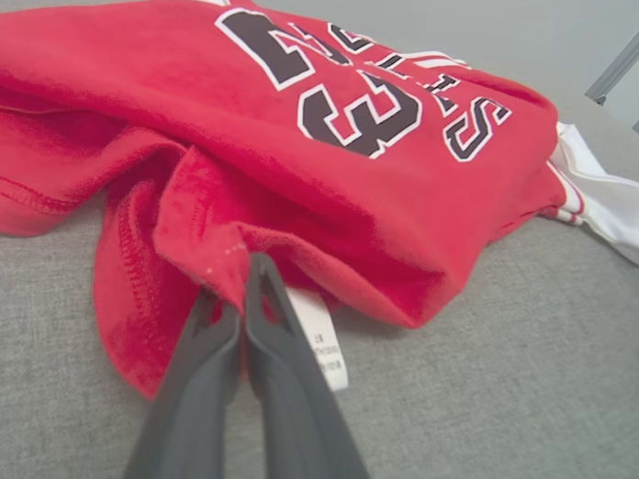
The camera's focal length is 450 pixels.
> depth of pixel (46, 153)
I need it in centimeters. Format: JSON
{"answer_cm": 15.1}
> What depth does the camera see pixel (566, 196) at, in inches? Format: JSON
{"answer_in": 10.4}
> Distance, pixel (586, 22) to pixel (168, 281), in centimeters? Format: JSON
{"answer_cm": 105.1}
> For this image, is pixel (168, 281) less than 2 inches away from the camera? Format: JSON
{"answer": false}
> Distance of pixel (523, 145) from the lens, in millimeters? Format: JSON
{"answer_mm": 251}
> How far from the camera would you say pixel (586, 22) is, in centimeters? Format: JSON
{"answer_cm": 91.4}
